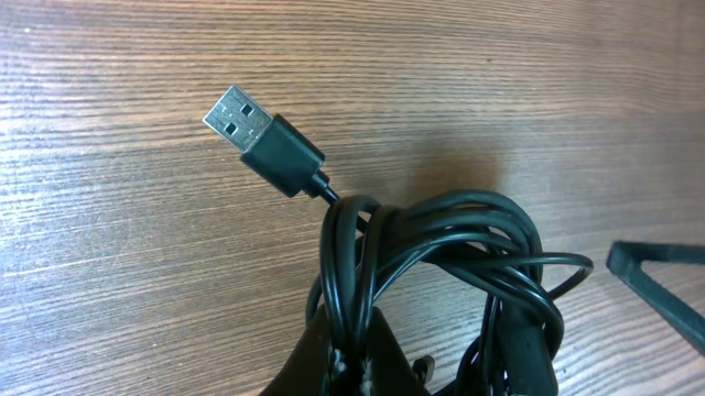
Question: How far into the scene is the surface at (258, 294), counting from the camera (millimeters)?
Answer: 179 mm

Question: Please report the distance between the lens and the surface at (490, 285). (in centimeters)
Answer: 11.5 cm

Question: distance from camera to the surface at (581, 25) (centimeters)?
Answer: 25.2 cm

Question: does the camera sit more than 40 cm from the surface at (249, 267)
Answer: no

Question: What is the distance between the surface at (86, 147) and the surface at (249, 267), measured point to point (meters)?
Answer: 0.088 m

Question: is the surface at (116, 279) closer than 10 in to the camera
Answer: yes

